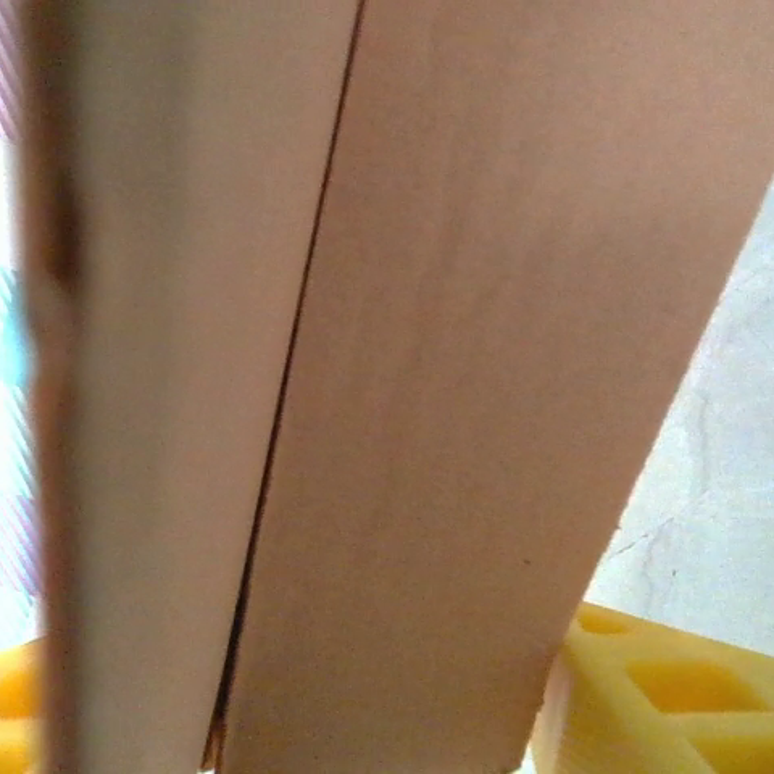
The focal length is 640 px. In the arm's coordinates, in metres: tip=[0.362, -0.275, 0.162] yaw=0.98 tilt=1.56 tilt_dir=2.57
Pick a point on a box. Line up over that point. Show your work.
Box: at (494, 324)
Where the gripper would land: right of the picture
Error right in the picture ≈ 0.053 m (as if seen from straight overhead; perspective puts the point's pixel left of the landing spot)
Error up in the picture ≈ -0.014 m
Picture right, in the arm's axes = (cos(yaw), sin(yaw)) = (cos(0.98), sin(0.98)) = (0.557, 0.830)
Picture up, in the arm's axes = (-sin(yaw), cos(yaw)) = (-0.830, 0.557)
Move = error right · picture right + error up · picture up = 0.053 · (0.557, 0.830) + (-0.014) · (-0.830, 0.557) = (0.041, 0.036) m
New position = tip + move = (0.362, -0.275) + (0.041, 0.036) = (0.403, -0.239) m
Distance to move = √(0.041² + 0.036²) = 0.055 m
Lined up before the move (within 0.02 m)? 0.055 ≥ 0.02, so no
